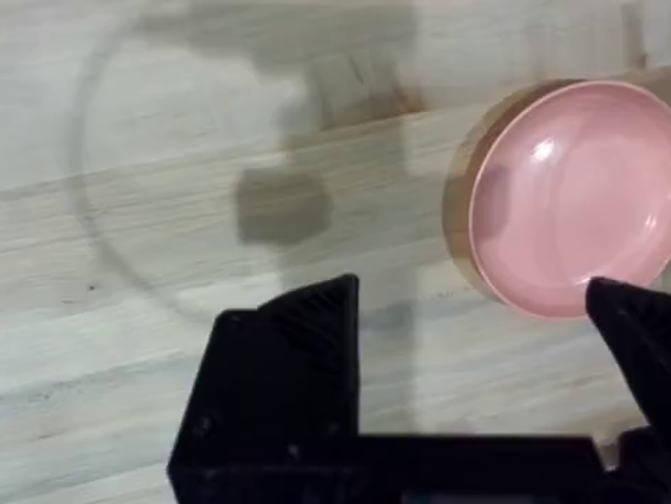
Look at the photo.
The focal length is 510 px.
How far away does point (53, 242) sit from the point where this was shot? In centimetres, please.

35.0cm

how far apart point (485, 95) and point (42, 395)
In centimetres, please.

38.3cm

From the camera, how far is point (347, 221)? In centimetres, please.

36.7cm

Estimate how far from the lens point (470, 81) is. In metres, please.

0.349m

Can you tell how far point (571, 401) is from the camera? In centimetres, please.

43.8cm

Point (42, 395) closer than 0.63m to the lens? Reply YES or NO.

YES

